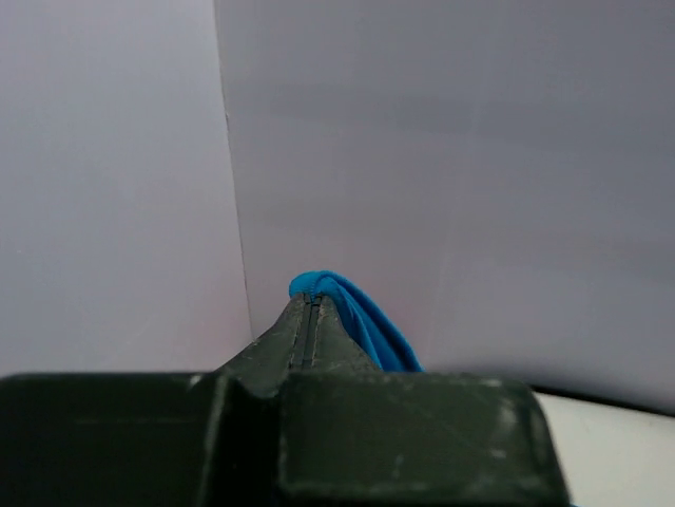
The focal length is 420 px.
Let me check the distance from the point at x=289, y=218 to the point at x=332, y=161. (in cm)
Around 13.4 cm.
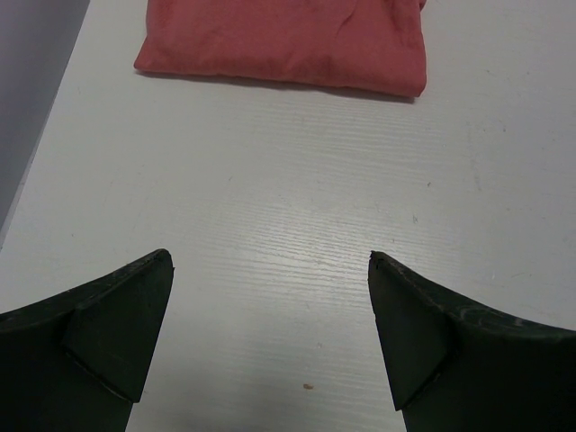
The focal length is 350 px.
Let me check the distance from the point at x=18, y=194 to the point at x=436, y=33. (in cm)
Around 40.1 cm.
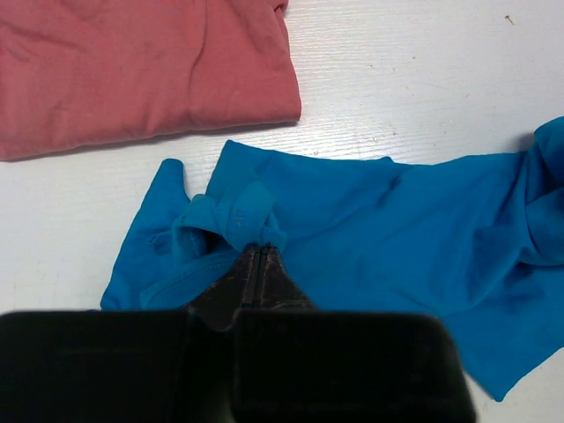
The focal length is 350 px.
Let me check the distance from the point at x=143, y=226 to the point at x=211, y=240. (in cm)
Around 9.6 cm.
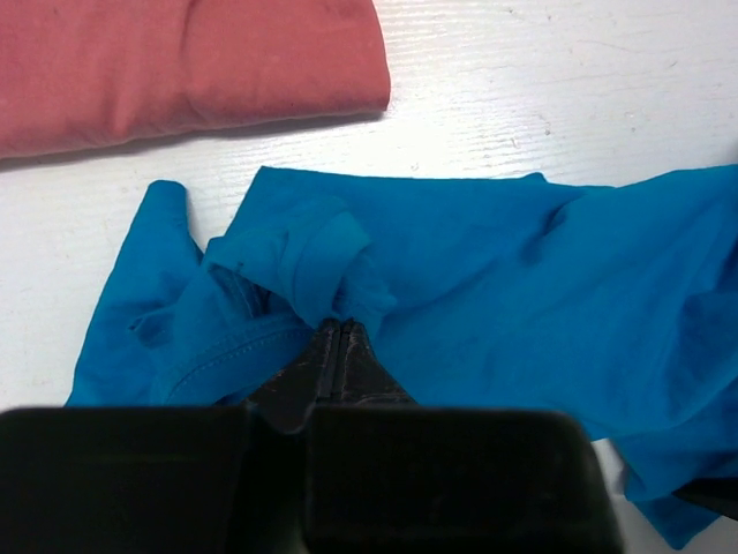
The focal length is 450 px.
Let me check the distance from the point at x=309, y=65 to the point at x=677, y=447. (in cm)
Around 26.0 cm.
